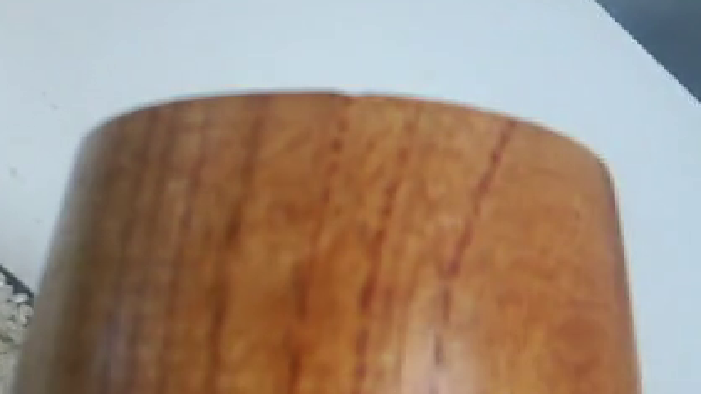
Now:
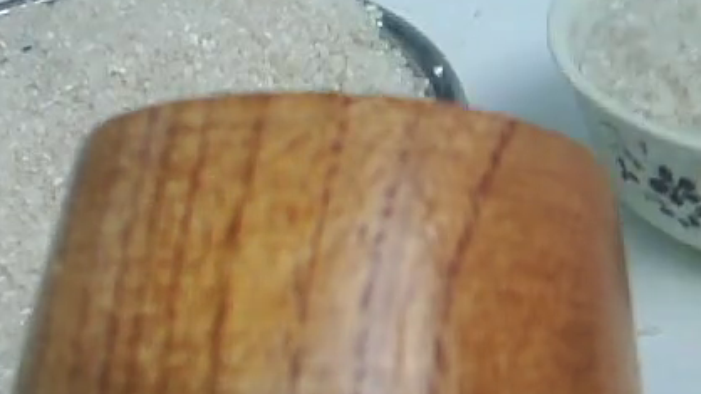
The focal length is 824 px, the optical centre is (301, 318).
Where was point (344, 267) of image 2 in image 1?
moved
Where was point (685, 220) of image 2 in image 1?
out of view
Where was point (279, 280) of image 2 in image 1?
moved
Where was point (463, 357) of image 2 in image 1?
moved
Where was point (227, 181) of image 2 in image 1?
moved
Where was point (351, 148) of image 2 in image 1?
moved
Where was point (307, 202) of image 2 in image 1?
moved
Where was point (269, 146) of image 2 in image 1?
moved
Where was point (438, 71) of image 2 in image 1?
out of view
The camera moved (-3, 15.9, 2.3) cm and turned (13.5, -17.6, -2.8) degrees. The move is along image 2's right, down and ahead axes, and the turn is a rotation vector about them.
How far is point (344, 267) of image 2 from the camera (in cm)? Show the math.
Match in image 1: it moved, so can't triangulate
Estimated depth: about 7.2 cm
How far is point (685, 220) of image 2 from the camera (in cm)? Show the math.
Match in image 1: out of view, so can't triangulate
Estimated depth: about 19.7 cm
